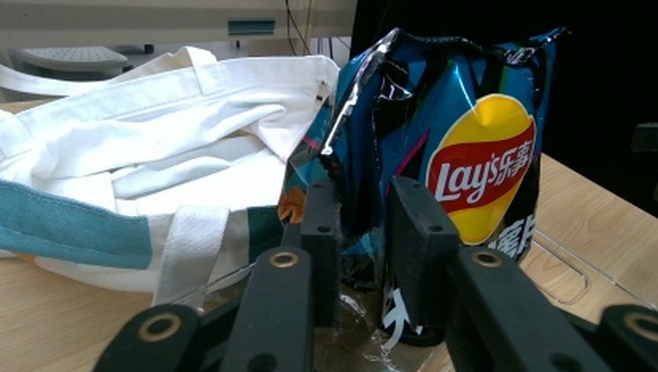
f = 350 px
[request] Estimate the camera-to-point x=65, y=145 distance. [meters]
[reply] Roughly 0.275 m from the viewpoint.
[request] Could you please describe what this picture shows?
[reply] A black two-fingered gripper is positioned around a blue and black Lay's chip bag on a wooden-looking table, with a white fabric bag with teal trim lying to the left.
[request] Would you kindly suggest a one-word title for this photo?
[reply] Chips
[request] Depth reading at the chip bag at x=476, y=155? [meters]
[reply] Looks like 0.127 m.
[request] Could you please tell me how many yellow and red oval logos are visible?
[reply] There is one yellow and red oval logo visible.
